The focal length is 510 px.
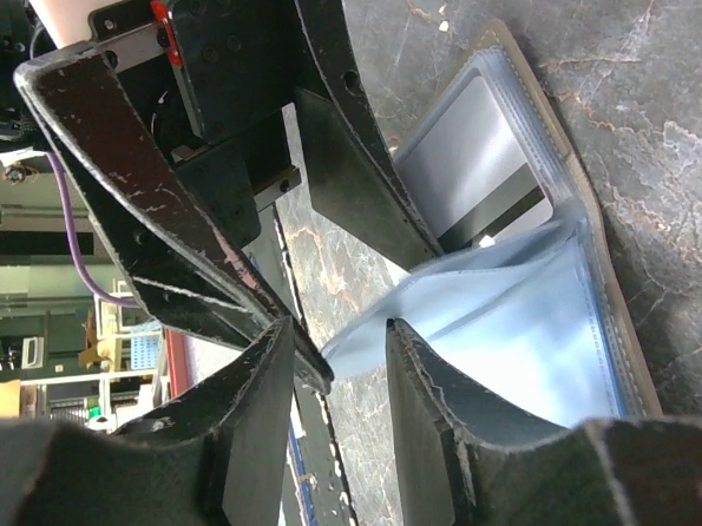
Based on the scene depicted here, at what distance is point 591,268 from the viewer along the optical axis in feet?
0.480

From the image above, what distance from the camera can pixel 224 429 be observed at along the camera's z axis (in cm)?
7.0

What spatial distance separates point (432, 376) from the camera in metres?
0.097

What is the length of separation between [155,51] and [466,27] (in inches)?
4.60

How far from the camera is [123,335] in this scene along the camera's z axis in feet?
14.042

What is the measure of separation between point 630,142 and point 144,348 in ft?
12.152

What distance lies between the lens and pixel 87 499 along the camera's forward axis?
1.46 inches

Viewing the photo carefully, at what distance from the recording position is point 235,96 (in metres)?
0.183

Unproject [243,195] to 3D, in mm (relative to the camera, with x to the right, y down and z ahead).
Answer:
(-44, -28, 208)

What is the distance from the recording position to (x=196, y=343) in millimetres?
709

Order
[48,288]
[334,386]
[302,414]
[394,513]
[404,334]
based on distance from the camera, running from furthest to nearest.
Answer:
[48,288] > [302,414] > [334,386] > [394,513] > [404,334]

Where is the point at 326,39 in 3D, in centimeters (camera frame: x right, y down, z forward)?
(-0.9, -7.8, 17.9)

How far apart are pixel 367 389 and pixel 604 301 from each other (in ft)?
0.514

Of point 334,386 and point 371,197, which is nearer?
point 371,197

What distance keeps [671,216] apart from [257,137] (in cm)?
15.1

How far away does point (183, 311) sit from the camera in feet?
0.624

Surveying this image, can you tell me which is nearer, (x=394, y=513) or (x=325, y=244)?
(x=394, y=513)

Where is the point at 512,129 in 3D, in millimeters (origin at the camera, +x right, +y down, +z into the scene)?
(50, -42, 159)

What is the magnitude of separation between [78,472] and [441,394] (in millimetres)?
64

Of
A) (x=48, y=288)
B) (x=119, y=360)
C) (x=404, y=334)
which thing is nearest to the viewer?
(x=404, y=334)

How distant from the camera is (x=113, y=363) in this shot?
4.245 m

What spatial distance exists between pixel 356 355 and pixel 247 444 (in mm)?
107
